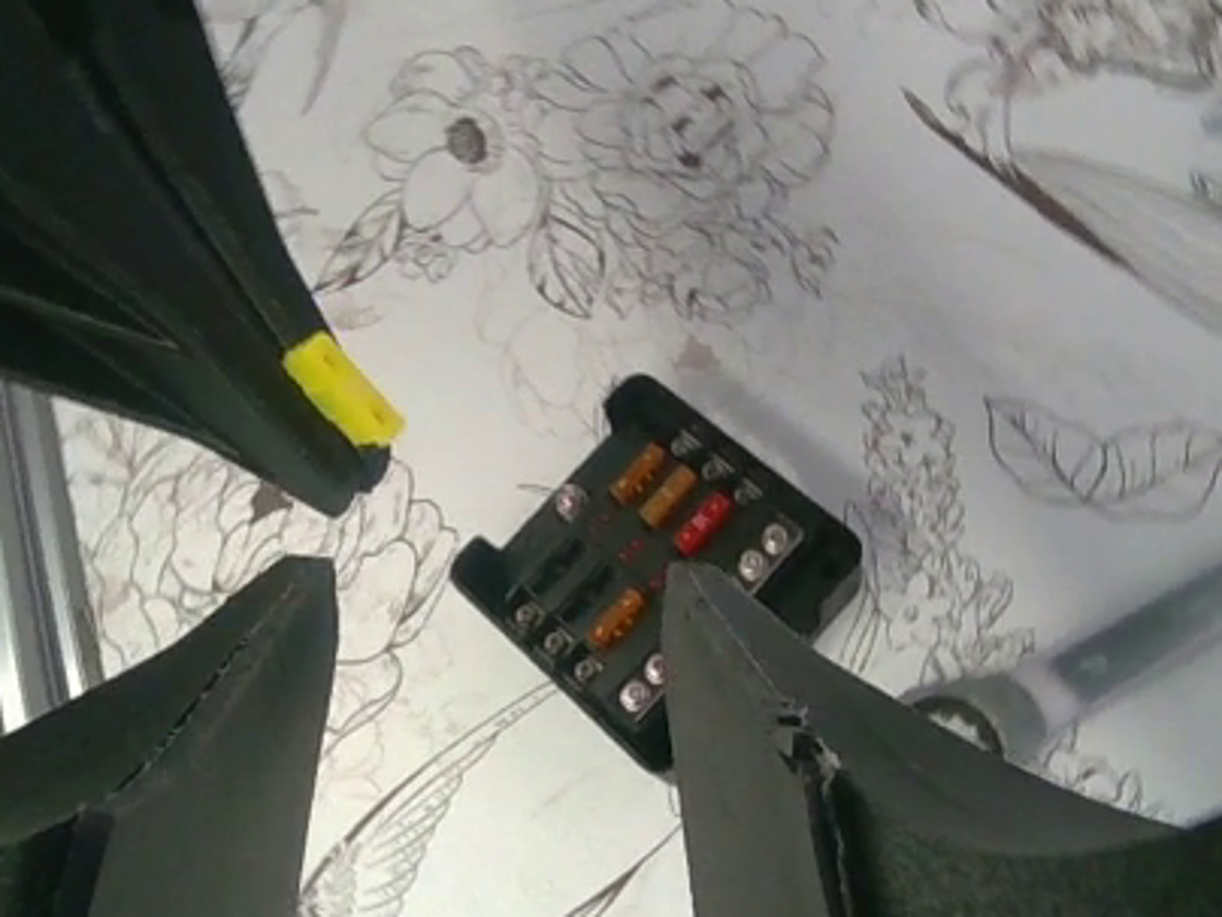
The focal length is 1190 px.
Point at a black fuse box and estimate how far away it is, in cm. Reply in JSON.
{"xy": [669, 494], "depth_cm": 34.0}
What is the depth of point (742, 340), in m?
0.39
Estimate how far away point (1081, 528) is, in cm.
33.8
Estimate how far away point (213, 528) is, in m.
0.42
